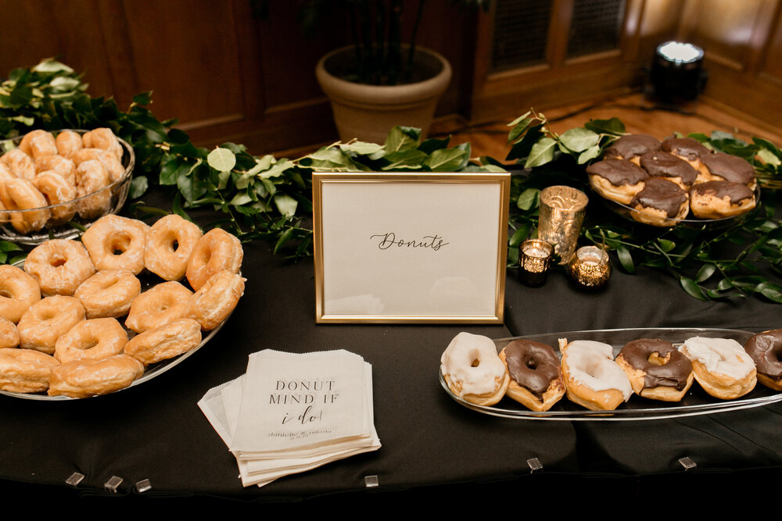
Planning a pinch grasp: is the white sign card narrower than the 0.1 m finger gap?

No.

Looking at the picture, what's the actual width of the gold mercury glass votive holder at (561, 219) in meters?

0.06

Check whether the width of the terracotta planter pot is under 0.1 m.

No.

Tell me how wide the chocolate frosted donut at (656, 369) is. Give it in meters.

0.09

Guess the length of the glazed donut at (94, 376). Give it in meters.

0.10

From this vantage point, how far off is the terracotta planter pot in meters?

2.57

